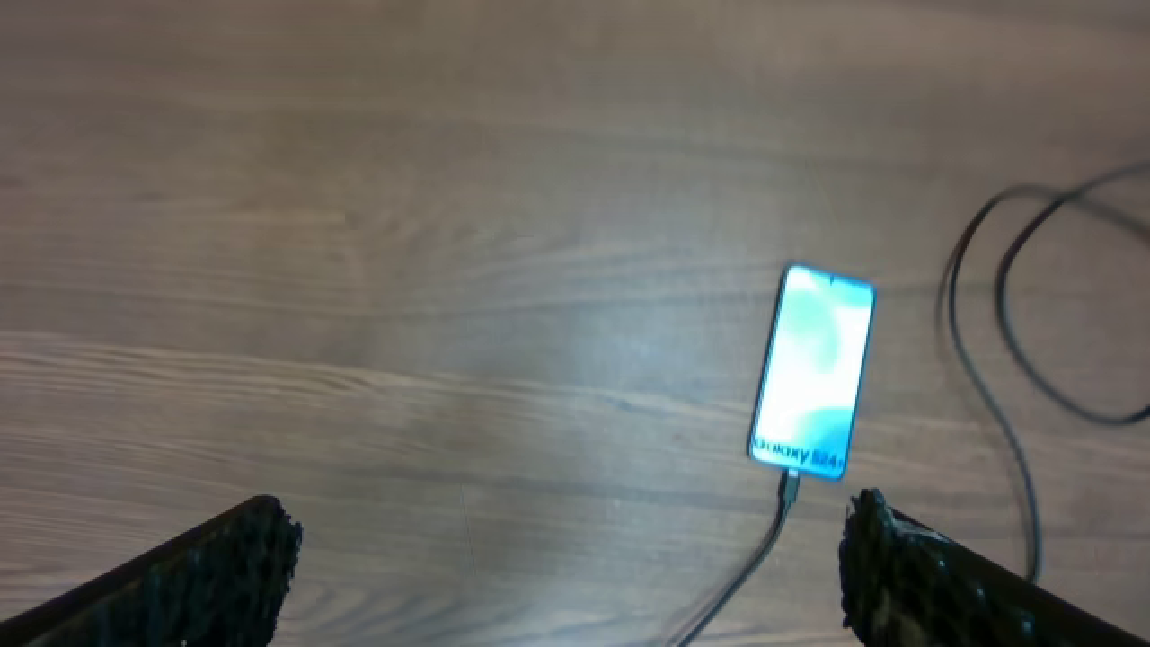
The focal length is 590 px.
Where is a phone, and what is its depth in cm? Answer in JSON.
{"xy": [823, 311], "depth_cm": 46.4}
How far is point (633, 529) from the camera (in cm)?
43.9
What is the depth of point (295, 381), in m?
0.444
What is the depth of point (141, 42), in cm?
48.1
